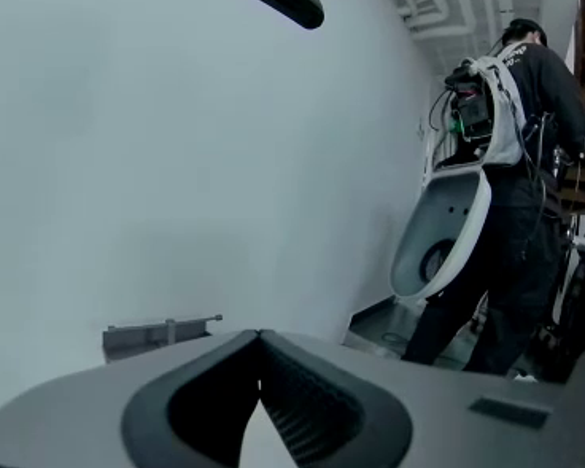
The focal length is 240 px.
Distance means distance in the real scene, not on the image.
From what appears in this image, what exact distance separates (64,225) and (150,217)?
0.18 meters

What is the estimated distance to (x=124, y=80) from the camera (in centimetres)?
35.5

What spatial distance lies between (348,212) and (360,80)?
633mm

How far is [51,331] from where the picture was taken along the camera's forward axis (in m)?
0.34

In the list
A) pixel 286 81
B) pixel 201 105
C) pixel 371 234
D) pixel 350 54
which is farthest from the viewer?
pixel 371 234

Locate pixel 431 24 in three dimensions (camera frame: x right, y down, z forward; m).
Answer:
(1.191, -1.619, 1.434)

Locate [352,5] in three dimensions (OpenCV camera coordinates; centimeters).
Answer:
(34.3, -110.7, 90.0)

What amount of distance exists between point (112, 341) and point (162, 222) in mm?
316

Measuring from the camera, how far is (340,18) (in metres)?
0.84

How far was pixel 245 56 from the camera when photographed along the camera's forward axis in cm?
55.3

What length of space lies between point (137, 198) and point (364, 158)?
3.367ft

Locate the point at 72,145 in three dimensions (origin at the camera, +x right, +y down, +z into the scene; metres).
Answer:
(-0.404, -0.162, 0.315)

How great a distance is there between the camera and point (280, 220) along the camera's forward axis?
77.9 cm

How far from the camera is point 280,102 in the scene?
0.68 m

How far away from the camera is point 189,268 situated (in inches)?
22.36

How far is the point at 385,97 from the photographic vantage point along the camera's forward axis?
4.091ft

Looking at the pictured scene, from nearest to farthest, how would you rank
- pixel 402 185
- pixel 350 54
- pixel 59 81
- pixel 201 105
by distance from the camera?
pixel 59 81, pixel 201 105, pixel 350 54, pixel 402 185

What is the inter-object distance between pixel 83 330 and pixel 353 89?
1.29 m

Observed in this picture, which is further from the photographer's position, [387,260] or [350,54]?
[387,260]

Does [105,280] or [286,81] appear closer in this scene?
[105,280]

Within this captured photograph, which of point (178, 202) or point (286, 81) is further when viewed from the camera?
point (286, 81)

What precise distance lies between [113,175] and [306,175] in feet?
1.99

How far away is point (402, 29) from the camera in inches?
56.83
